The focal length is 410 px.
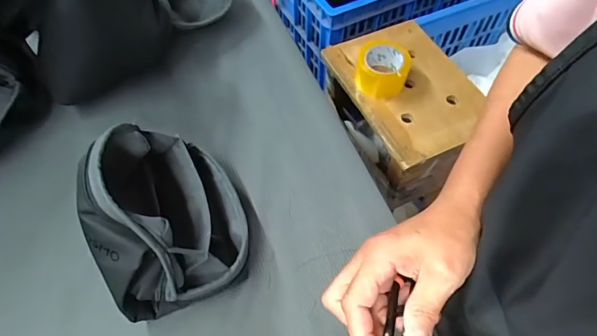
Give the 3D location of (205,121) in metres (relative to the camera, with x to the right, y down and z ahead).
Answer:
(-0.120, -0.060, 0.525)

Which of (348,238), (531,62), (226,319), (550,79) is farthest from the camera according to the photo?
(348,238)

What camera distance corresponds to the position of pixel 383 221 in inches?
16.76

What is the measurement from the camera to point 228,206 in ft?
1.410

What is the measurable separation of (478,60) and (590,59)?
1194 mm

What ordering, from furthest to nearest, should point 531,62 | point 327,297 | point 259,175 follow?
point 259,175 > point 531,62 > point 327,297

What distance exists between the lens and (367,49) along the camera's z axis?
0.841 m

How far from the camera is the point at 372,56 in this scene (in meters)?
0.871

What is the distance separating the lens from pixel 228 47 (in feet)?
1.879

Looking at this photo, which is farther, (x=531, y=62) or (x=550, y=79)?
(x=531, y=62)

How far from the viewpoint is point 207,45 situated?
0.560 meters

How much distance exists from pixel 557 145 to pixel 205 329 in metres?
0.324

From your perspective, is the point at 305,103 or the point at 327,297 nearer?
the point at 327,297

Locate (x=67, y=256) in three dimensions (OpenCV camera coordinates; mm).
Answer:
(-247, 94, 434)

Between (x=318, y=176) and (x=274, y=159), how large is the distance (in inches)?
2.37

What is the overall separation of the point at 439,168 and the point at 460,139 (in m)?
0.100

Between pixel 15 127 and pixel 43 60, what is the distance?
0.090 m

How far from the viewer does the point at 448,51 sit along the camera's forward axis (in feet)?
4.013

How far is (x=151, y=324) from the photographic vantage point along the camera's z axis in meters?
0.383

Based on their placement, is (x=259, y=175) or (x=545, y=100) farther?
(x=259, y=175)

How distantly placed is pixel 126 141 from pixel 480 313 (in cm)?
31.2

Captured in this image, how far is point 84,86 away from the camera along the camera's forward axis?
0.489 m

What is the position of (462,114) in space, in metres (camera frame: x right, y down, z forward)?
(0.336, -0.110, 0.833)
